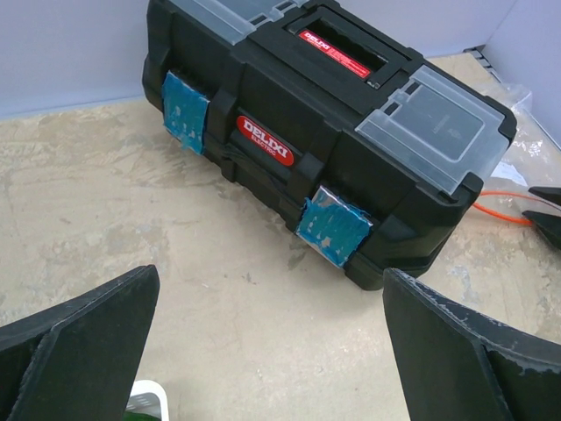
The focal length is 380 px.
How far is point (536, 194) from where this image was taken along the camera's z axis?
55.8 cm

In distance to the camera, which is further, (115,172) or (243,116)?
(115,172)

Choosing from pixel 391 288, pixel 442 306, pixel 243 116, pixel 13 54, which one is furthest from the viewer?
pixel 13 54

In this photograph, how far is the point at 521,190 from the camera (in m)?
0.622

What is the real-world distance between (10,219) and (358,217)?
0.418m

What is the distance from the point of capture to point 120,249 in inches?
18.38

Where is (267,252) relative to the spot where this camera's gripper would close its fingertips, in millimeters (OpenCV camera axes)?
(-12, 29, 347)

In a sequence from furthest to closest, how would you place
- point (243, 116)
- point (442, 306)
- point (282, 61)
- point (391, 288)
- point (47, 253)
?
point (47, 253), point (243, 116), point (282, 61), point (391, 288), point (442, 306)

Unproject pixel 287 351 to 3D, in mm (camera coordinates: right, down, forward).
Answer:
(9, 163, 436)

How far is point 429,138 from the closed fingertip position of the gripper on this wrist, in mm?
266

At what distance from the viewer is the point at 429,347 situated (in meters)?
0.099

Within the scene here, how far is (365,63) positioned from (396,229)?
19.3 centimetres

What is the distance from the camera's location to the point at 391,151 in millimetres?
335

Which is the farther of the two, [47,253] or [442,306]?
[47,253]

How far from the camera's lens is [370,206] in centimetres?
37.1

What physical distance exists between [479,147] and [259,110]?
0.721 ft

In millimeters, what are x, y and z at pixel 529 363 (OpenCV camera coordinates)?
(41, 25, 61)

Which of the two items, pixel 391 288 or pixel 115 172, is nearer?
pixel 391 288

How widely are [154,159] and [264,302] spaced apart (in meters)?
0.258

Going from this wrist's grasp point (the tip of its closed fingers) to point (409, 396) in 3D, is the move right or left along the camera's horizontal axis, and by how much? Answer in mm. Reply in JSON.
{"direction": "right", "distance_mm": 44}

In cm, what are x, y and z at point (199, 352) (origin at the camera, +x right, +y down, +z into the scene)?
(-9.0, 15.7, 42.0)

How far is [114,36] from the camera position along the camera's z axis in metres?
0.524

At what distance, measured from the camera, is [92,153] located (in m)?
0.531

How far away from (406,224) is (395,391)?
0.704ft

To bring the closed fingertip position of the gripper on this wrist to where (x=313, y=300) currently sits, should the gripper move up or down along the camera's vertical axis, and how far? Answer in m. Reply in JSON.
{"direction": "down", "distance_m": 0.087}

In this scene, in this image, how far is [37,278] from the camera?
1.422ft

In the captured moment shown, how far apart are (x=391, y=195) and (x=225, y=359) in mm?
254
